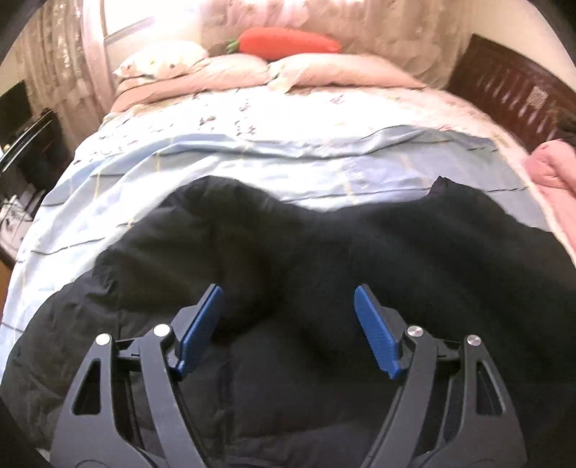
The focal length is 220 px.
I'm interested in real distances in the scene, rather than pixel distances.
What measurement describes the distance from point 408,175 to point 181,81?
2.546 feet

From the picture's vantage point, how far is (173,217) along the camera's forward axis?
0.575 ft

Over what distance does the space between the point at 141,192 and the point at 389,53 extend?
4.277ft

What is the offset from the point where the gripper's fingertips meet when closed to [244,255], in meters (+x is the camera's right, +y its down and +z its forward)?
(-0.036, -0.013, 0.051)

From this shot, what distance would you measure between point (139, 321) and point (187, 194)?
11.9cm

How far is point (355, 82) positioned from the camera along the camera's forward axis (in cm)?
65.1

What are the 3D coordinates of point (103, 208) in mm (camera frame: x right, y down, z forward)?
(-310, -35, 275)

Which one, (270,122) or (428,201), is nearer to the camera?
(428,201)

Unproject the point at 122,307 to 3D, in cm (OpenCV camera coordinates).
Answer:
(-13.9, 6.6, 13.9)

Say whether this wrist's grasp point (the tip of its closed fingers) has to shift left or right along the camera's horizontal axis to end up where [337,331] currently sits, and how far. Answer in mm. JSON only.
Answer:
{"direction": "right", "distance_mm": 37}

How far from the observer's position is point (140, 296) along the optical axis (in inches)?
5.80

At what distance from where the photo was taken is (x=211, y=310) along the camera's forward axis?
3.76 inches

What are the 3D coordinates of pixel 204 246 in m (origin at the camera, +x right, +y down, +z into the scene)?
(-0.070, 0.014, 0.177)

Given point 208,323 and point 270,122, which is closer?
point 208,323

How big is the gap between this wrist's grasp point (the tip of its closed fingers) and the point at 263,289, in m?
0.047

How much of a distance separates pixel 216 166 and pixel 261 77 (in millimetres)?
551

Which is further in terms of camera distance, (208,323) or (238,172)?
(238,172)

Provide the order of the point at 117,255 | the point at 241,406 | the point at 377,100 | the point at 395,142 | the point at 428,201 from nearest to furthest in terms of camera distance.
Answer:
the point at 241,406 → the point at 117,255 → the point at 428,201 → the point at 395,142 → the point at 377,100

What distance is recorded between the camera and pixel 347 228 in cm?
19.6

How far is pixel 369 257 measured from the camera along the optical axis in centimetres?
17.8

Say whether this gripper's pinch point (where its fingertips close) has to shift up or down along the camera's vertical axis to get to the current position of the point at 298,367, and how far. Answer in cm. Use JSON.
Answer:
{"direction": "down", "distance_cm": 6.3}

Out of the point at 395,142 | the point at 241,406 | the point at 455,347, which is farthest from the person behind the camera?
the point at 395,142

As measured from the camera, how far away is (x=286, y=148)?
358 mm

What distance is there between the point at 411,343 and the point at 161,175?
38.1cm

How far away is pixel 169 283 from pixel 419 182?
1.271 ft

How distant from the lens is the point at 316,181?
12.49 inches

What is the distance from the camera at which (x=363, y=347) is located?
0.138m
